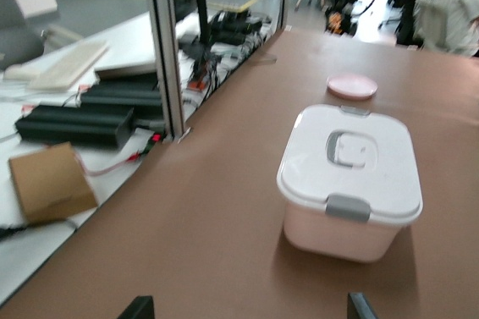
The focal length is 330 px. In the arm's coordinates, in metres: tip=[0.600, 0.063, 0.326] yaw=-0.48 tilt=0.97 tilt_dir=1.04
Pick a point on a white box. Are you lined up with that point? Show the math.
White box: pixel (351, 173)
Going straight down, the gripper lands: below the image
Offset right in the image: about 0.155 m
Offset up in the image: about 0.334 m
Image right, in the arm's axes = (cos(yaw), sin(yaw)) = (cos(-0.48), sin(-0.48)) = (0.887, -0.462)
Image up, in the arm's axes = (-sin(yaw), cos(yaw)) = (0.462, 0.887)
Move = offset right * image right + offset up * image up = 0.155 * (0.887, -0.462) + 0.334 * (0.462, 0.887) = (0.292, 0.225) m
Goal = tip + move = (0.600, 0.063) + (0.292, 0.225) = (0.892, 0.288) m
Length of the move = sqrt(0.292^2 + 0.225^2) = 0.369 m
Lined up (within 0.02 m)? 0.369 >= 0.02, so no
